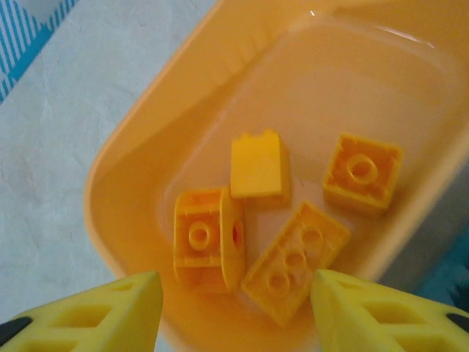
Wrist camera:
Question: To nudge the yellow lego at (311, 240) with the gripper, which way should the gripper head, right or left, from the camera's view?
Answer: right

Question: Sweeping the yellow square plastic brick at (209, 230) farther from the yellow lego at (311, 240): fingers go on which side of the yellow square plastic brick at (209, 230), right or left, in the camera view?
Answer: right

